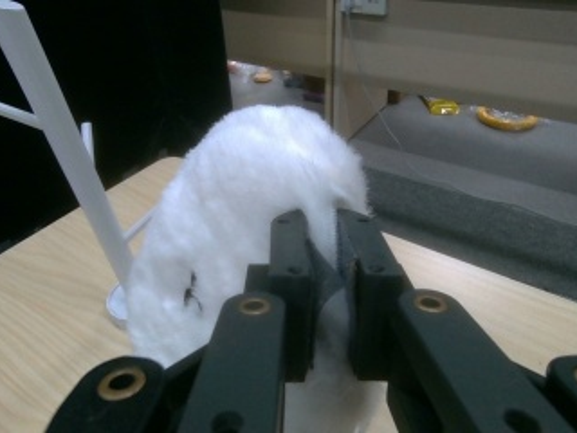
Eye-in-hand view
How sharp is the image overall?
It is somewhat soft and grainy, with limited fine detail.
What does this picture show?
A black robotic gripper is at a fluffy white item on a light wooden table, with a white branched stand to the left and a few things in the background.
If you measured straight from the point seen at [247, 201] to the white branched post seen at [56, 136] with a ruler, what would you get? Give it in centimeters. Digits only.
19
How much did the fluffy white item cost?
Can't tell from the photo.
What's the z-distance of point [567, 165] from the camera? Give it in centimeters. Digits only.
166
